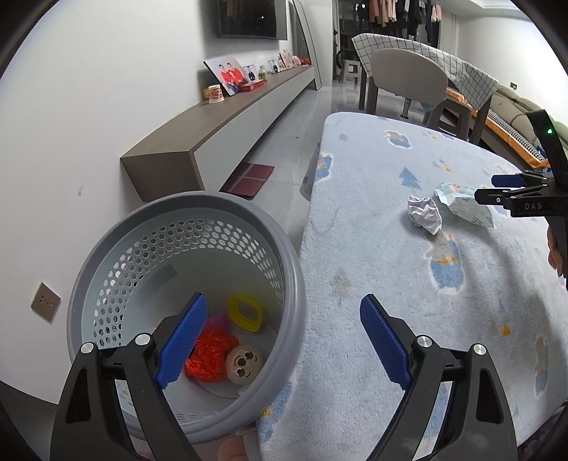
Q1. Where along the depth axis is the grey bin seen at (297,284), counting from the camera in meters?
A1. 0.160 metres

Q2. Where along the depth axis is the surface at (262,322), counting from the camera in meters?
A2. 0.372 metres

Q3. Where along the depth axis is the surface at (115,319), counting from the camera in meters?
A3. 0.211 metres

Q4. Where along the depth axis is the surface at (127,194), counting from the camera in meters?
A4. 0.612 metres

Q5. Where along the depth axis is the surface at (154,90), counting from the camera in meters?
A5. 0.578 metres

